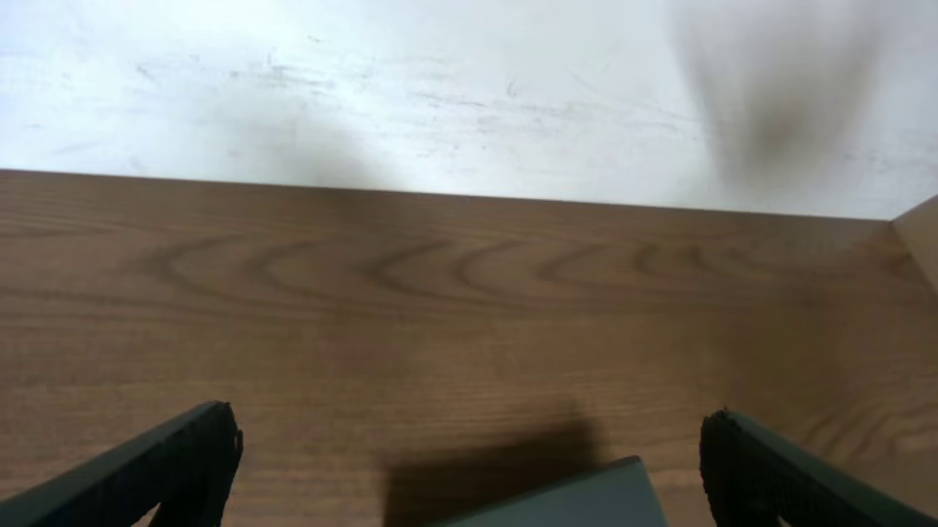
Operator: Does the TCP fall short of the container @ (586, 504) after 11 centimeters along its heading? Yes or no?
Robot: yes
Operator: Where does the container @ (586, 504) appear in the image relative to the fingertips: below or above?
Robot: below
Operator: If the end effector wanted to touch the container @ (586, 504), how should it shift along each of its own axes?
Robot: right: 8.6 centimeters, down: 24.4 centimeters, forward: 16.8 centimeters
